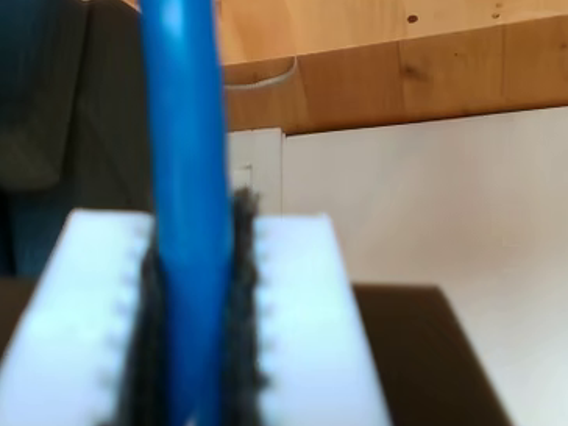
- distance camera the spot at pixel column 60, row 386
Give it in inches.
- roughly 3.0 in
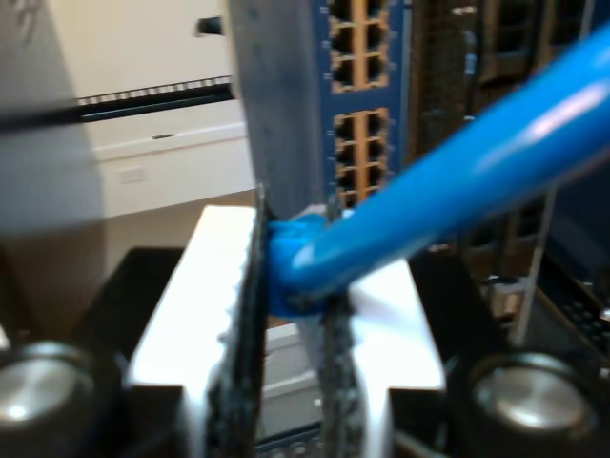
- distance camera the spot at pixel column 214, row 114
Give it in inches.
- roughly 104.1 in
